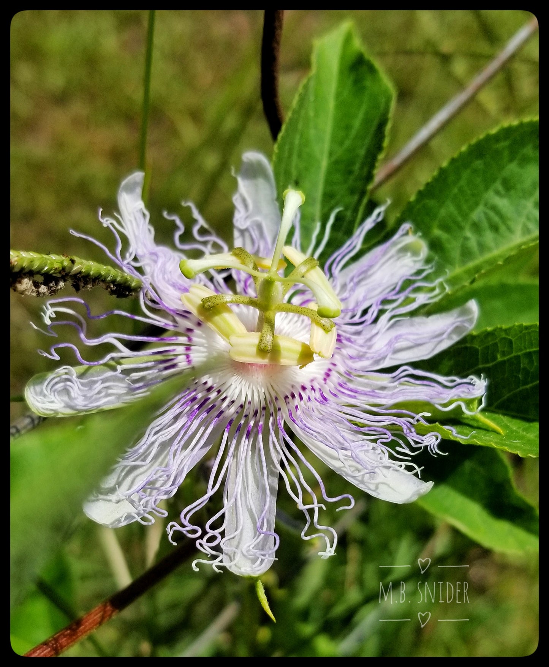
What's the depth of the green leaf near (333,135) in this frame?
a) 6.1 inches b) 2.8 inches c) 13.2 inches d) 1.3 inches
a)
The flower center is less than 2 inches from camera, true?
a) No b) Yes
a)
From the camera's point of view, how much farther is pixel (438,296) than pixel (46,512)?
a) 5.0 inches b) 2.7 inches
b)
